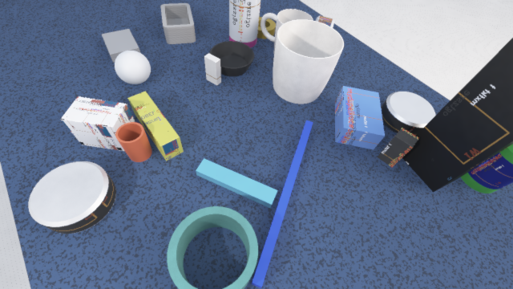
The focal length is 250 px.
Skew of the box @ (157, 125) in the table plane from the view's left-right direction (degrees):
52
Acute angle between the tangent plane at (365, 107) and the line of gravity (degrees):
90
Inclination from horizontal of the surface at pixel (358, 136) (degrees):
90
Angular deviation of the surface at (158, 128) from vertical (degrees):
90
